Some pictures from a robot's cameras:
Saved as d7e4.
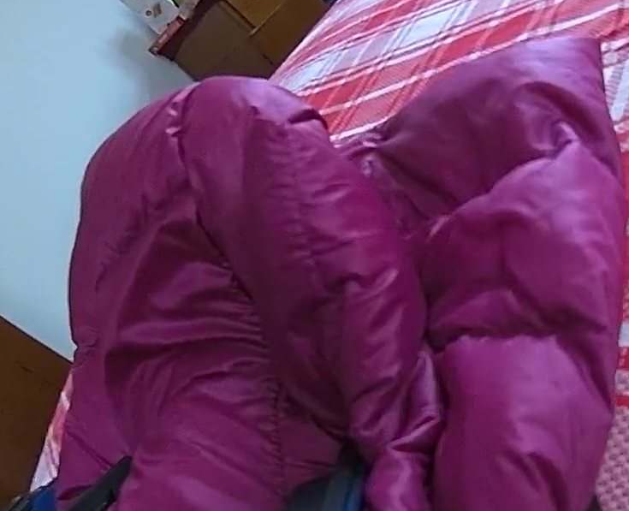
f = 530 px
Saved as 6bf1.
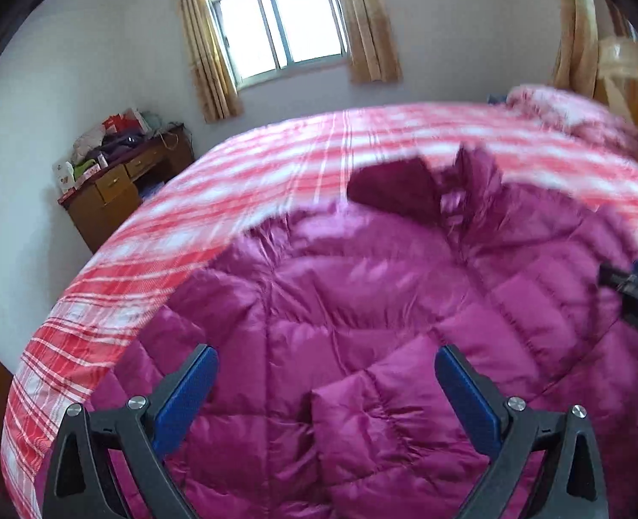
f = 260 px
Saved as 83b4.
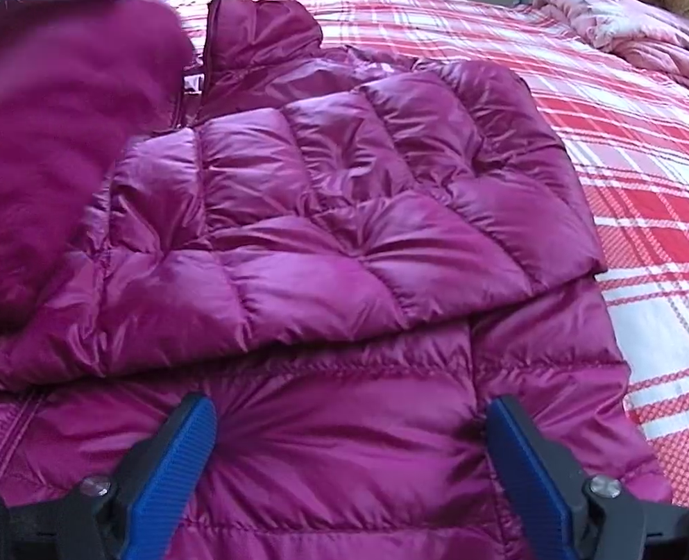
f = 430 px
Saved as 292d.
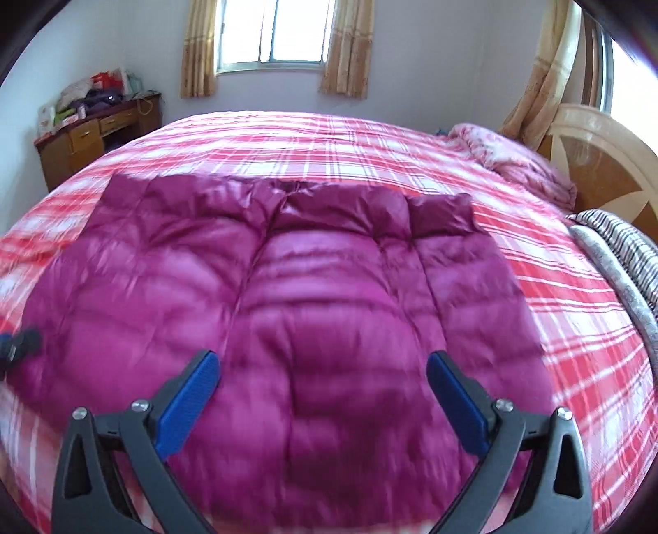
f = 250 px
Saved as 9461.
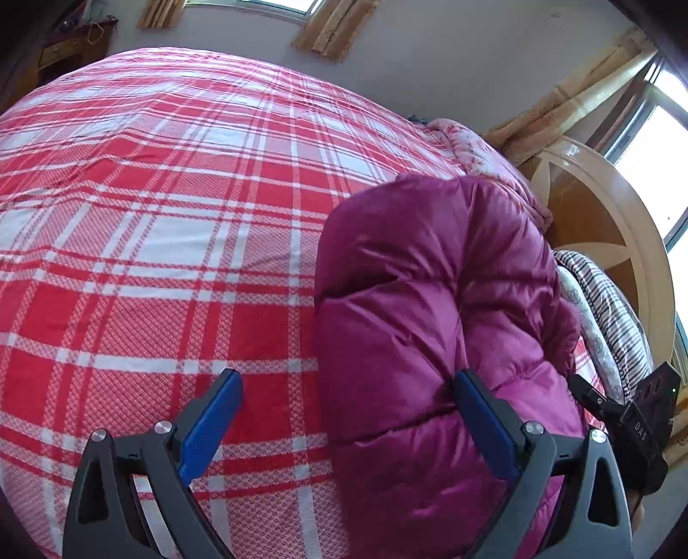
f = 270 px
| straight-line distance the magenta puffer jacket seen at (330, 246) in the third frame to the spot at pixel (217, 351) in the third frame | 5.5 cm. |
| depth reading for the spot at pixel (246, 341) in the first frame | 14.3 cm. |
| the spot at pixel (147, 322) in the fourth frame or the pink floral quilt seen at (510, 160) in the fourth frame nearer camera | The spot at pixel (147, 322) in the fourth frame. |
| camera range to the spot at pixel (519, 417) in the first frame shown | 7.7 cm. |
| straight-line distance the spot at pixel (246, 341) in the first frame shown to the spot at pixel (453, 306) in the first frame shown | 6.4 cm. |
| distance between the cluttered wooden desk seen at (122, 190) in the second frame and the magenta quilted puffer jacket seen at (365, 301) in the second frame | 187.7 cm. |
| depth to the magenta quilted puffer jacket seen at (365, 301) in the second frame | 17.0 cm. |
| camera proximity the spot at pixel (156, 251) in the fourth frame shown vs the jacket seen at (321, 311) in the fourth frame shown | The jacket seen at (321, 311) in the fourth frame shown. |
